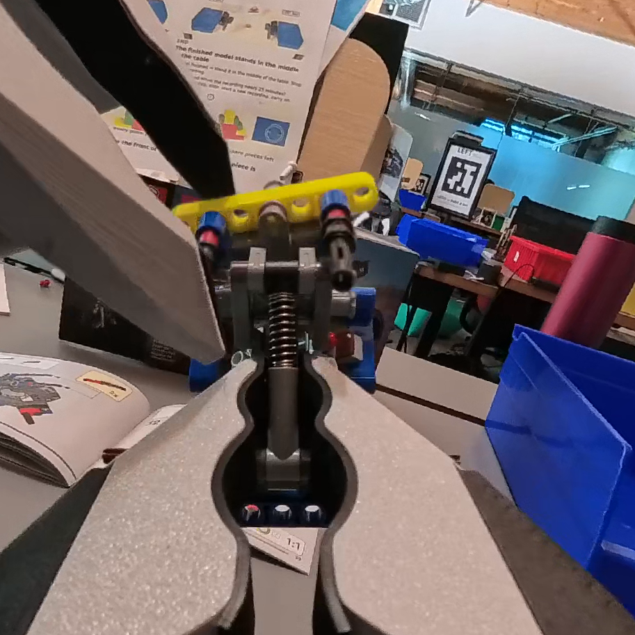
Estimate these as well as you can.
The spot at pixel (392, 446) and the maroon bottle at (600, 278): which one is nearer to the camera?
In the depth comparison of the spot at pixel (392, 446) and the maroon bottle at (600, 278), the closer one is the spot at pixel (392, 446).

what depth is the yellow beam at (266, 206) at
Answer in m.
The camera is separated from the yellow beam at (266, 206) by 0.149 metres.

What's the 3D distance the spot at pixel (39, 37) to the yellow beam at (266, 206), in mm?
As the crow flies, the spot at pixel (39, 37) to the yellow beam at (266, 206) is 61 millimetres.

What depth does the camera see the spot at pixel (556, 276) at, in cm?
The z-distance from the camera to the spot at pixel (556, 276) is 179.5 centimetres.

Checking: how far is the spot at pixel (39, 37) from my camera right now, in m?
The distance between the lens and the spot at pixel (39, 37) is 0.133 metres.

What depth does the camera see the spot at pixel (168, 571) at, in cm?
Relative to the camera, the spot at pixel (168, 571) sits at a depth of 7.0 centimetres.

